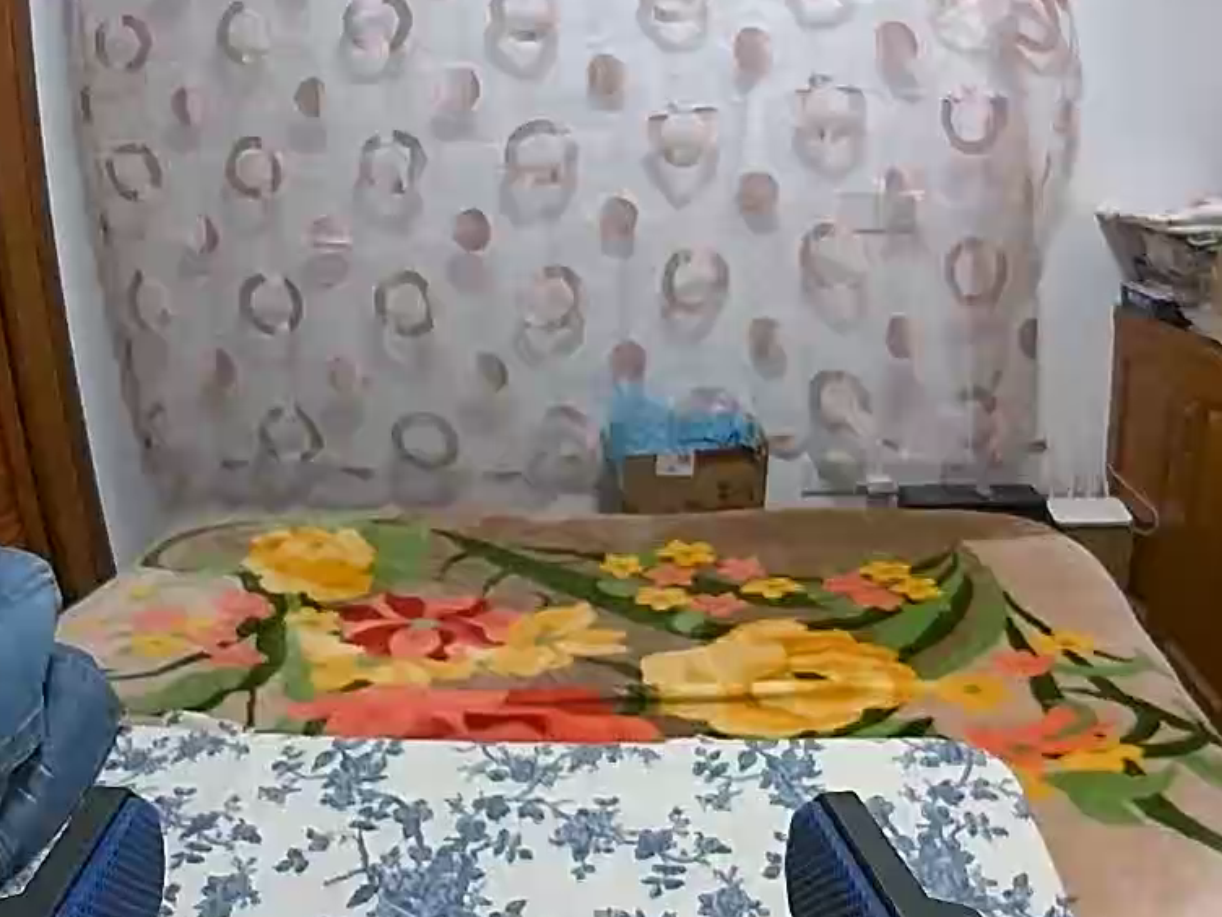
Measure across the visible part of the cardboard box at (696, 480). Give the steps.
True span ~ 32.3 cm
Opposite edges: (605, 488), (766, 475)
Apparent span = sqrt((766 - 605)**2 + (488 - 475)**2) = 162 px
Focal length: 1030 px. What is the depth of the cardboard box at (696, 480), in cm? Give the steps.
Distance from the camera = focal length * true span / apparent span = 1030 * 32.3 / 162 = 205.4 cm
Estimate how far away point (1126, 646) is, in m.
1.08
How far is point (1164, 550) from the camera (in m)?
1.74
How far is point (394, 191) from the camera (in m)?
2.12
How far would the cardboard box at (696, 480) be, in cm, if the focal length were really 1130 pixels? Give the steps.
Distance from the camera = focal length * true span / apparent span = 1130 * 32.3 / 162 = 225.3 cm
